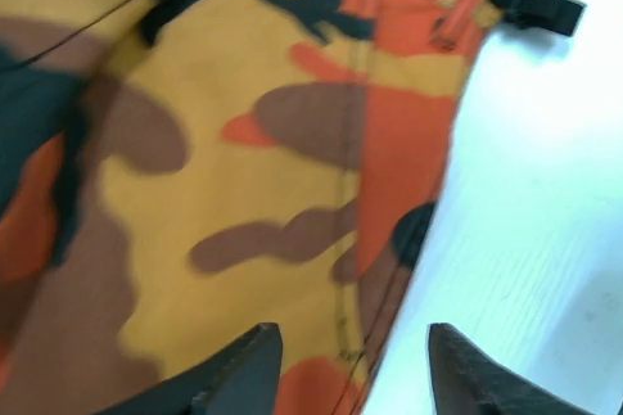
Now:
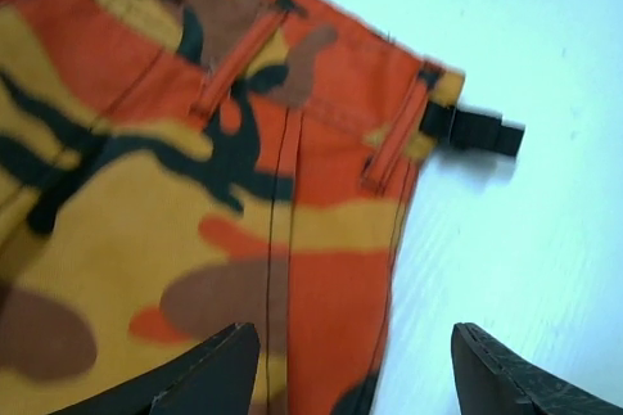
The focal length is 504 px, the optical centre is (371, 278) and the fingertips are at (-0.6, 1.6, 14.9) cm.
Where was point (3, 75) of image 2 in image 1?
out of view
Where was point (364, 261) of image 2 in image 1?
[430, 107]
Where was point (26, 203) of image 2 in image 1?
[142, 8]
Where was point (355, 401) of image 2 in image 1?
[414, 224]
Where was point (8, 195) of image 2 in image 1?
out of view
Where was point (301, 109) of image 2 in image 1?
out of view
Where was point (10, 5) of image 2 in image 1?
out of view
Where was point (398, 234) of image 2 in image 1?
[461, 90]
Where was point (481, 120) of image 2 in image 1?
out of view
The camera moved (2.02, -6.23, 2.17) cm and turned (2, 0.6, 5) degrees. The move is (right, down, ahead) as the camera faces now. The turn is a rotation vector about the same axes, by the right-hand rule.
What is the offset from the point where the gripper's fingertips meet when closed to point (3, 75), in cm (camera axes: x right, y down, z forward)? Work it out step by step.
Same point in image 1: out of view, so can't triangulate
Estimated depth ≈ 16.9 cm
Right of the camera ≈ -12.5 cm
Down from the camera ≈ -6.9 cm
From the fingertips = (right, down, depth) - fingertips = (-12.5, -6.9, 16.9) - (-0.6, 1.6, 14.9) = (-11.9, -8.5, 2.0) cm
Between the fingers? no
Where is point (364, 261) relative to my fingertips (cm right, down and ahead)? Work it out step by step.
Same point in image 1: (430, 107)
Lens distortion: small
Corrected for the turn = (430, 107) rotated by (-2, -0.6, -5) degrees = (410, 122)
Shift in y = 122 - 261 = -139 px
Pixels from centre = 122 - 278 = -156 px
Depth = (focal length × move down - pixels from centre × move ahead) / shift = (504 × (-6.23) - (-156) × 2.17) / (-139) = (-3139.92 - (-338.52)) / (-139) = -2801.4 / (-139) = 20.2 cm
Right of the camera = (x - centre x) × depth / focal length = (364 - 371) × 20.2 / 504 = -0.3 cm
Down from the camera = (y - centre y) × depth / focal length = (261 - 278) × 20.2 / 504 = -0.7 cm
From the fingertips = (right, down, depth) - fingertips = (-0.3, -0.7, 20.2) - (-0.6, 1.6, 14.9) = (0.3, -2.3, 5.3) cm
Between the fingers? no
